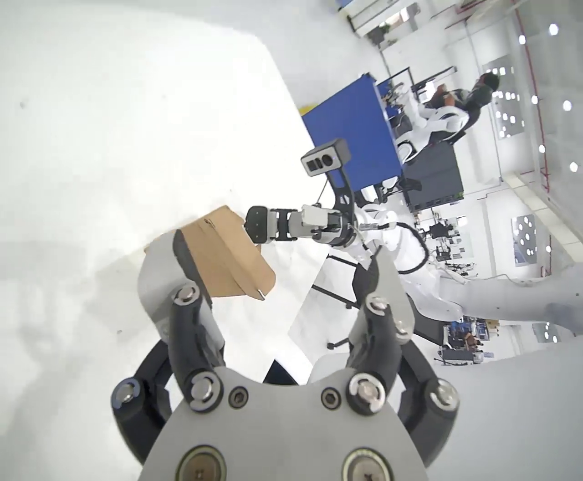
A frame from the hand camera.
Input: What is the distance between point <350, 88> and point <235, 360>, measured point to point in meters? Digits only.
Output: 1.545
Input: How far is point <105, 44> located from point <386, 13> in meters? Digits only.
Output: 7.341
Input: Please give distance of point <416, 140> from point <164, 125>. Report lengths in meters. Digits only.
Output: 2.487
Input: distance from camera to point <115, 347> in meters? Digits only.
Output: 0.215
Input: From the camera's viewpoint, is point <164, 125> closer in than point <386, 13>? Reply YES or NO.
Output: YES
